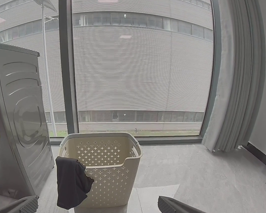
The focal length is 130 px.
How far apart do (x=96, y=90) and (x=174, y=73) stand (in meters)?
0.763

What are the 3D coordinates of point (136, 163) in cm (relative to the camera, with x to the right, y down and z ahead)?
(2.5, 23.8, 52.0)

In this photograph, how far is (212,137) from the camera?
1255mm

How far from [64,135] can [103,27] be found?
1.067 m

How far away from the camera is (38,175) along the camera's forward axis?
1.744 ft

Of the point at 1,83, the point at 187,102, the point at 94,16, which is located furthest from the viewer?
the point at 187,102

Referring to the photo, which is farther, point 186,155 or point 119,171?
point 186,155

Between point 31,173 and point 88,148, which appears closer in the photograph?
point 31,173

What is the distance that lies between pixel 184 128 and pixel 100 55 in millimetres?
1161

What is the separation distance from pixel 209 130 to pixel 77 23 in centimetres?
158.8

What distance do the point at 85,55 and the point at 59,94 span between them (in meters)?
0.414

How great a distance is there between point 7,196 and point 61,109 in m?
0.855

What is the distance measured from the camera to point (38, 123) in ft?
1.996

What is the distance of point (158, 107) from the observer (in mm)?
1338

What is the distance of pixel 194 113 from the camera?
1463 millimetres

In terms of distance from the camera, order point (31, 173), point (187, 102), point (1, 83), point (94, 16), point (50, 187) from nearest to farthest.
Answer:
point (1, 83) → point (31, 173) → point (50, 187) → point (94, 16) → point (187, 102)

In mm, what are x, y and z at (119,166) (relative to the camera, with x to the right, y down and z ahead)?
(-48, 243, 492)

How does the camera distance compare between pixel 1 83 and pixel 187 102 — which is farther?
pixel 187 102

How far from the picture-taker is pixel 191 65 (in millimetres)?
1314

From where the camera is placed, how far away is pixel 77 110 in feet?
3.753

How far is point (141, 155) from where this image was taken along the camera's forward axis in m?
0.531

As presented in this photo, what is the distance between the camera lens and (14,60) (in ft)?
1.331

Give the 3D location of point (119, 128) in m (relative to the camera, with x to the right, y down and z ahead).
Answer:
(-0.137, 0.215, 1.290)
